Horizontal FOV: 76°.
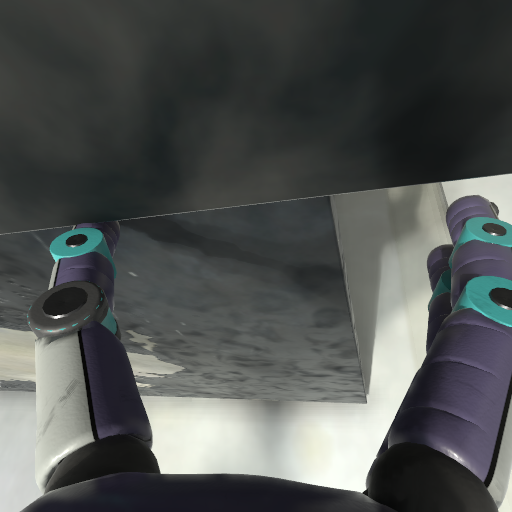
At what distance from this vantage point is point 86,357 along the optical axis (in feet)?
0.219

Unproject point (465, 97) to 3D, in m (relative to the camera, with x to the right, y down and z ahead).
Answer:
(0.041, -0.031, 0.064)

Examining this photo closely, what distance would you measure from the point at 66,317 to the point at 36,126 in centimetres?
4.6

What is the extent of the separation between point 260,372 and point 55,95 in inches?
13.70

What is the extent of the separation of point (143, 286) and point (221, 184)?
0.126 metres

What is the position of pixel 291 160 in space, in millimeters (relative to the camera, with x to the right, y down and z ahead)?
(9, -24, 81)

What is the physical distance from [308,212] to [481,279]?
0.065 m

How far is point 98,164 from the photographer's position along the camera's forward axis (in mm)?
87

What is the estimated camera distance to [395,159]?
78mm

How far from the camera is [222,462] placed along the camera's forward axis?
54.1cm

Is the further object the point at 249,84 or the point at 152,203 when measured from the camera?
the point at 152,203

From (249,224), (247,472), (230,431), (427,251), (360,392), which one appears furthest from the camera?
(427,251)

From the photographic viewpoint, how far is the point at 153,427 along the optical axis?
0.607 m

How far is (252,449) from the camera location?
538 mm

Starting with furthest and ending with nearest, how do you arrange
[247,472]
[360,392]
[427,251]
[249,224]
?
[427,251]
[247,472]
[360,392]
[249,224]

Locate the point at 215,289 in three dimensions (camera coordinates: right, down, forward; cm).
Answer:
(-2.4, 2.0, 19.1)

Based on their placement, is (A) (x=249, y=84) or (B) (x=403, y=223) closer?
(A) (x=249, y=84)

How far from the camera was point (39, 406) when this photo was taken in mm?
62

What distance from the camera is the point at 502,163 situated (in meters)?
0.077

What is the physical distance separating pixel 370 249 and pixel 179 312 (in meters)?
0.521

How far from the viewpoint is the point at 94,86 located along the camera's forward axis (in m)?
0.068

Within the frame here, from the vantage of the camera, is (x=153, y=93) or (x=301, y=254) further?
(x=301, y=254)
